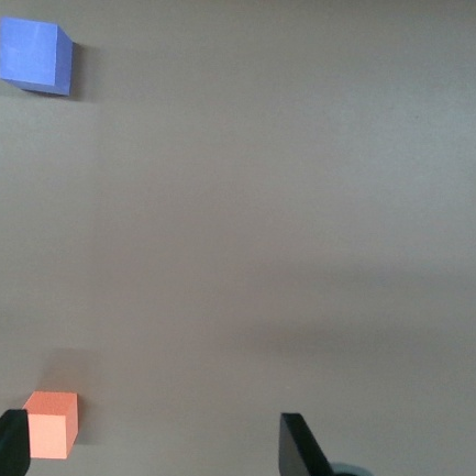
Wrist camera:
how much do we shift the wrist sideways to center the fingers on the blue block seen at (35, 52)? That's 14.3 centimetres left.
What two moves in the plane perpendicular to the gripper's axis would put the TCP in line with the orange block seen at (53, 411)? To center the orange block seen at (53, 411) on the tool axis, the gripper moves 15.8 centimetres left and 17.3 centimetres down.
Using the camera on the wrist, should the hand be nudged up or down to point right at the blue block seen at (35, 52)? Head up to aim at the blue block seen at (35, 52).
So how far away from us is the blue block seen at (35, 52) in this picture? Somewhere near 44.0 centimetres.
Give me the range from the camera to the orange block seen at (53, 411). Its depth is about 54.8 centimetres.
